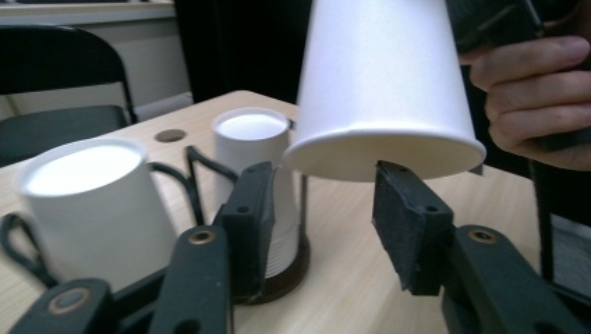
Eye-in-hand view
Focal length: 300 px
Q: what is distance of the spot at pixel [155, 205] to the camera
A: 16.8 centimeters.
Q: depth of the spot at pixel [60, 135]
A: 93.4 centimeters.
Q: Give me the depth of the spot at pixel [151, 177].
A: 16.6 centimeters.
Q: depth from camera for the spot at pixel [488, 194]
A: 39.3 centimeters.
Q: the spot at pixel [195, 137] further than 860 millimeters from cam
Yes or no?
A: No.
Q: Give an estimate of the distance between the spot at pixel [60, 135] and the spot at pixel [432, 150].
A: 114.5 centimeters.
